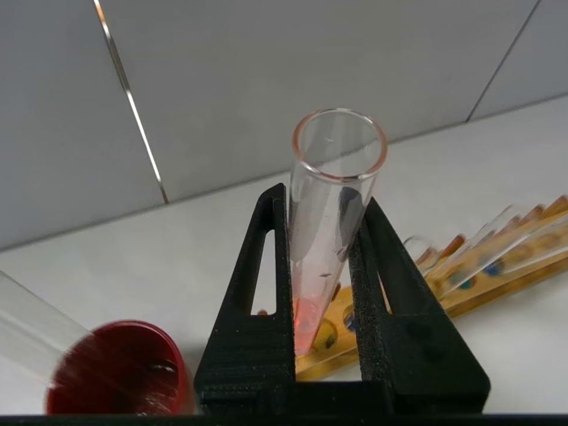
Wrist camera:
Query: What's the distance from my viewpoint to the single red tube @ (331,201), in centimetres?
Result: Roughly 9.5 cm.
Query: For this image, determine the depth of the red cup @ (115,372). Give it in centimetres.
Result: Roughly 27.8 cm from the viewpoint.
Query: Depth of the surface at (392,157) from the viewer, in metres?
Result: Its depth is about 0.472 m.
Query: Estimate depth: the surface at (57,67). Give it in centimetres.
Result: About 25.2 cm.
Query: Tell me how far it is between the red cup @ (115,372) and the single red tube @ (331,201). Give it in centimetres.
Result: 25.6 cm or so.
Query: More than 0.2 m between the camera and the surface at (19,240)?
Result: Yes
